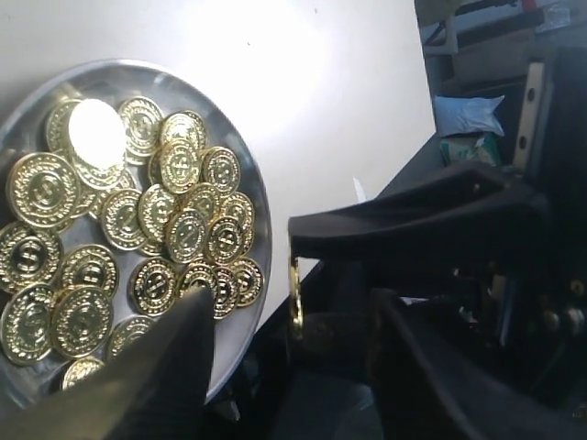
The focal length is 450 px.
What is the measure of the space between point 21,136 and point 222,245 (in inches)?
5.61

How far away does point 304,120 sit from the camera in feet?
1.411

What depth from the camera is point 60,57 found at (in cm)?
22.8

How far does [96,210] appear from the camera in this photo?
0.772 ft

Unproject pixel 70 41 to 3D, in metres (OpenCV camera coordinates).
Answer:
(-0.113, -0.081, 0.234)

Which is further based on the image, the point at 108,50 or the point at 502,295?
the point at 108,50

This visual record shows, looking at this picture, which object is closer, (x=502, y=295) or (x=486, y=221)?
(x=486, y=221)

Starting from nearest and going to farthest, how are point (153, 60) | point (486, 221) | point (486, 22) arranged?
1. point (486, 221)
2. point (153, 60)
3. point (486, 22)

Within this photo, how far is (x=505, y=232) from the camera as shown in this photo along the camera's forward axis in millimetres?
135

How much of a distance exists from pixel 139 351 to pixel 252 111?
0.972ft

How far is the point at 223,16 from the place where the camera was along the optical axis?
34.0 centimetres

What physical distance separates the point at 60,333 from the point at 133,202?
7.6cm

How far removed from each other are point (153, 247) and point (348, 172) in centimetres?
28.9

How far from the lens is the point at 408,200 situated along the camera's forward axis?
0.171 m

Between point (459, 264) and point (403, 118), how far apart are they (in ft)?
1.859

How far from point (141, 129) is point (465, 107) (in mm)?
3130

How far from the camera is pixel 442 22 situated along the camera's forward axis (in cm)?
148.7

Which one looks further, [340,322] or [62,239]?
[62,239]

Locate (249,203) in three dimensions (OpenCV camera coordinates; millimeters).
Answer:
(-31, 3, 334)

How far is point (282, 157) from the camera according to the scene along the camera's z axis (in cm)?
39.3

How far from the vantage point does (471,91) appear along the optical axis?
3086 mm

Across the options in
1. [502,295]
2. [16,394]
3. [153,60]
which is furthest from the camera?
[153,60]

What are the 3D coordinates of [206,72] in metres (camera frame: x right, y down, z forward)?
(-0.060, -0.089, 0.320)
